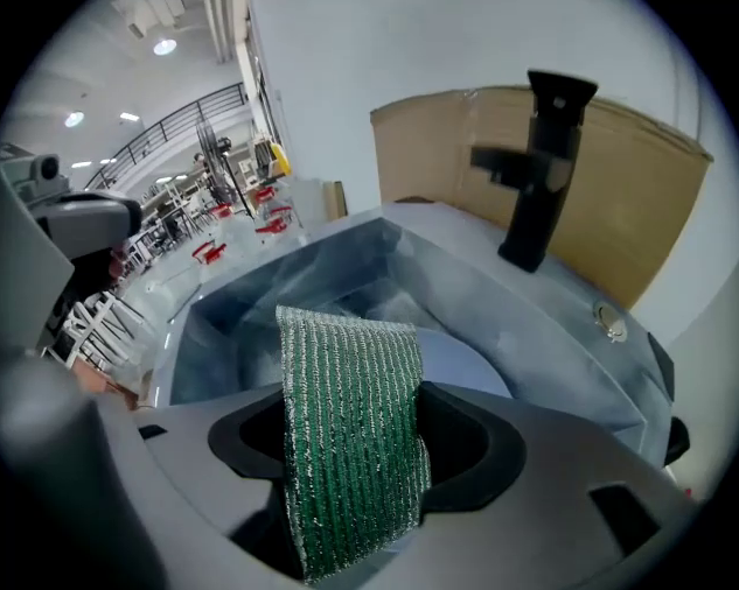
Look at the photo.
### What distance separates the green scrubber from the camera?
That's 6.0 centimetres.

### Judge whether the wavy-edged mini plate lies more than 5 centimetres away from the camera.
I'd need a view that shows the wavy-edged mini plate, and this one doesn't.

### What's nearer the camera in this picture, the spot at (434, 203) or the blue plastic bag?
No blue plastic bag in view, so I can't say.

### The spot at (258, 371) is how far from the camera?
It's roughly 23.9 centimetres from the lens.

